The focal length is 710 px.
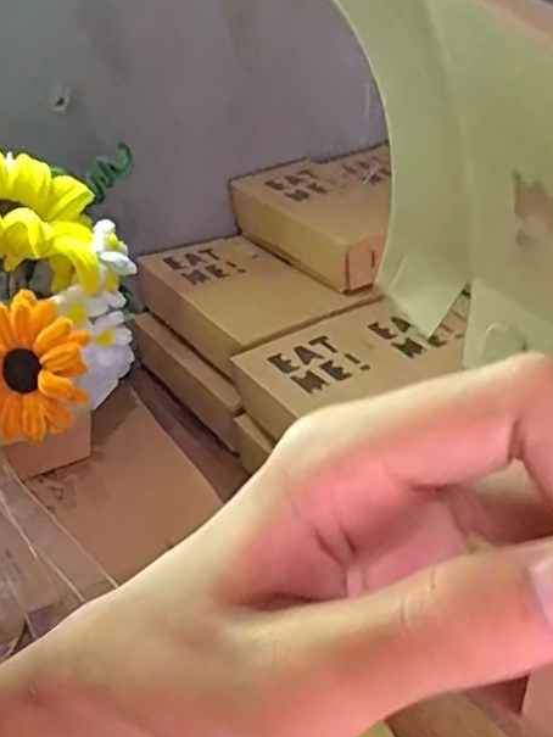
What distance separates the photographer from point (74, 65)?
513 millimetres

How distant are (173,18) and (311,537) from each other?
531mm

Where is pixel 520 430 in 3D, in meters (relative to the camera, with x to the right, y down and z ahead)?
(0.038, 0.010, 0.117)

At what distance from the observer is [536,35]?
8.02 inches

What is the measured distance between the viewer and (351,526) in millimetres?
130

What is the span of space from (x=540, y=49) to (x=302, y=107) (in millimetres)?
472

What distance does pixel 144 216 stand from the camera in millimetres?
596

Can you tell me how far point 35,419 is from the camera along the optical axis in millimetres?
358

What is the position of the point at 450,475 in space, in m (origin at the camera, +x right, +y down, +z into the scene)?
(0.029, 0.019, 0.125)

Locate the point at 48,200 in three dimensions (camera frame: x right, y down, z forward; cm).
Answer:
(-13.3, -9.5, 40.4)

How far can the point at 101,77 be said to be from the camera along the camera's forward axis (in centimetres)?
53.4

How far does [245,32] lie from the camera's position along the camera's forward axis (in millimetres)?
607

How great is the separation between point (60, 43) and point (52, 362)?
10.39 inches

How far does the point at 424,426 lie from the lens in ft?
0.409

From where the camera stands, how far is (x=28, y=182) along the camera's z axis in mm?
398

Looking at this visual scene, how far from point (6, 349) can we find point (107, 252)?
7.9 centimetres

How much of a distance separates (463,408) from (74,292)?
305mm

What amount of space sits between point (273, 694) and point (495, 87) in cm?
17.9
